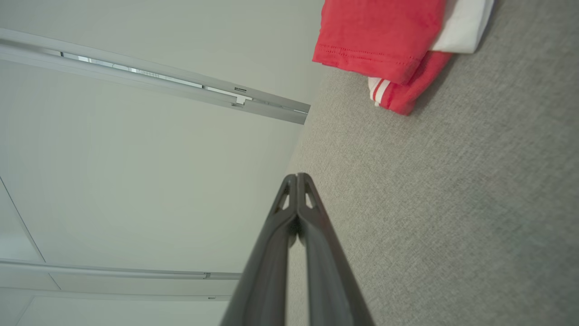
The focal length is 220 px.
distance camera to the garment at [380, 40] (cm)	16.2
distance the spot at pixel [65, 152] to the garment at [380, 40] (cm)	91.2
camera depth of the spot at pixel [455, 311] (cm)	12.2
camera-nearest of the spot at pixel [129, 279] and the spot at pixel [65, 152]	spot at pixel [65, 152]
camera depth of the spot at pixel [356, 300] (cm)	5.3
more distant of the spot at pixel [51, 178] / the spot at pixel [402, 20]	spot at pixel [51, 178]
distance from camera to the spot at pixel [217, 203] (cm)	90.1
